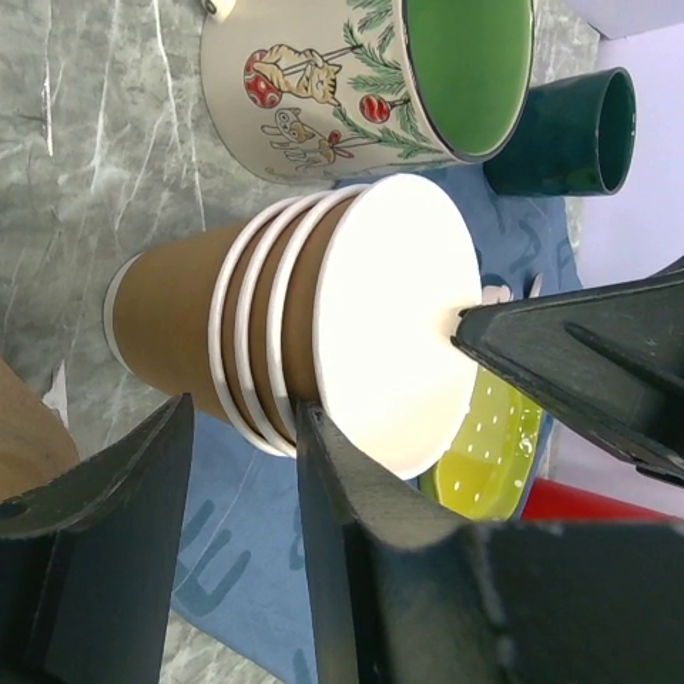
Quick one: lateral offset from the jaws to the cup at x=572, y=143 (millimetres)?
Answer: 220 mm to the right
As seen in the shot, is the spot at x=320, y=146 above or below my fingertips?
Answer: above
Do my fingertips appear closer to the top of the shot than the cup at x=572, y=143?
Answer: no
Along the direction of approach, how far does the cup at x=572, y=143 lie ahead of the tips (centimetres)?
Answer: 28.1 cm
